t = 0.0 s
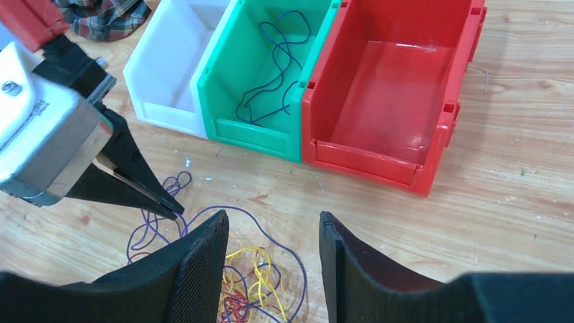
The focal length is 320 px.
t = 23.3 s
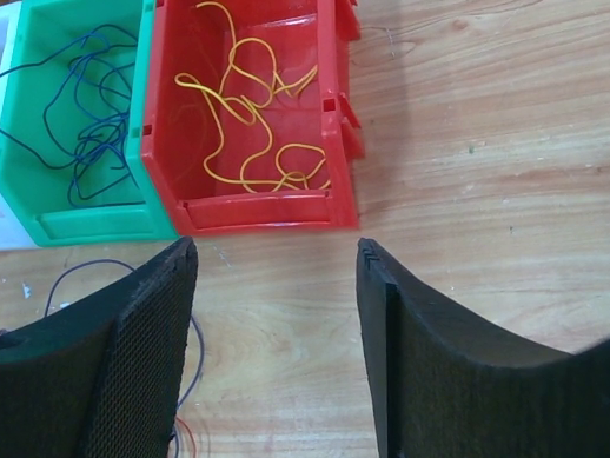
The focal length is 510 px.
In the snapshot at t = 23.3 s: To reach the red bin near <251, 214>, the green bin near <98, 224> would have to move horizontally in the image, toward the right.
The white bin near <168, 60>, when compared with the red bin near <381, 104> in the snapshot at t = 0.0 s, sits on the left.
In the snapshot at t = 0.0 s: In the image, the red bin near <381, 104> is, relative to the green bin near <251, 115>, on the right.
